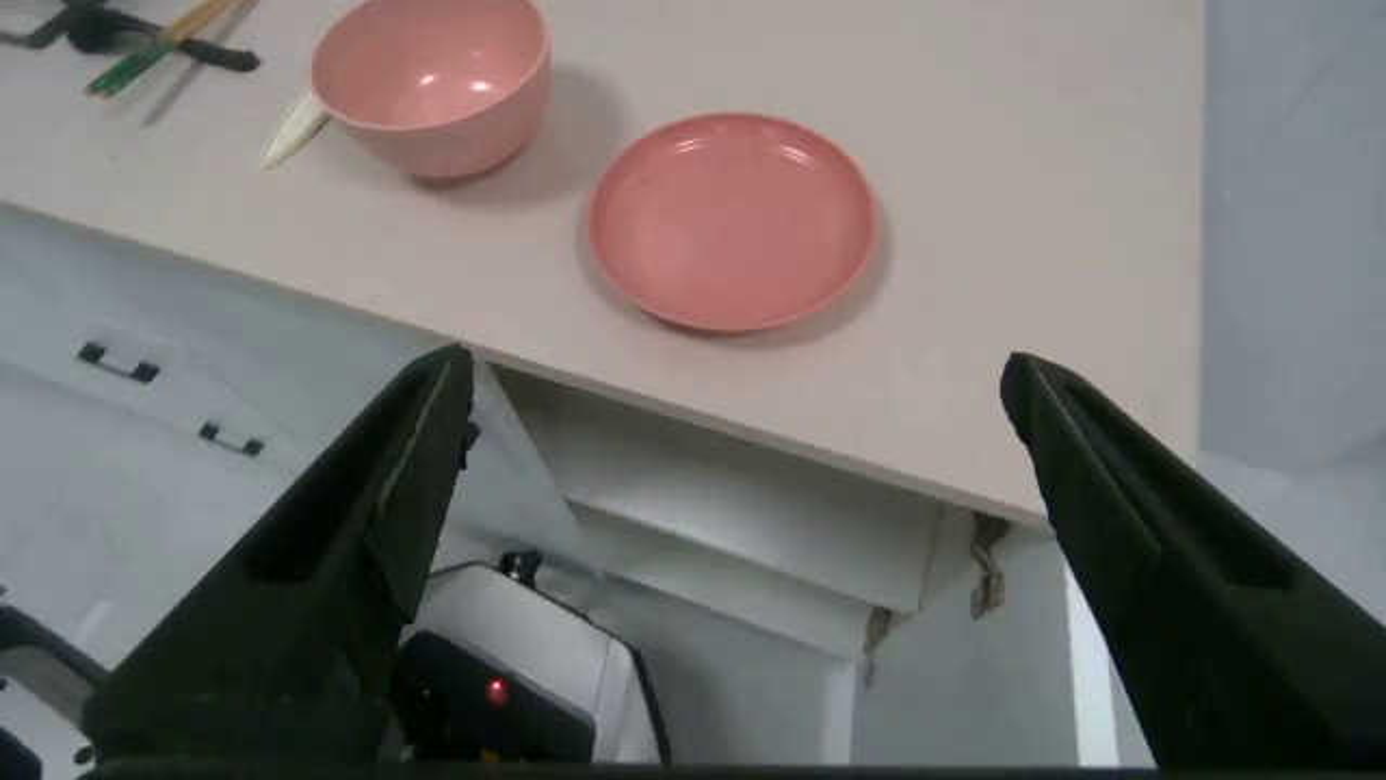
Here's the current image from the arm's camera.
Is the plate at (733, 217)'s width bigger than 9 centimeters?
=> yes
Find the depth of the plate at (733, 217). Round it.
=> Close to 45 centimeters.
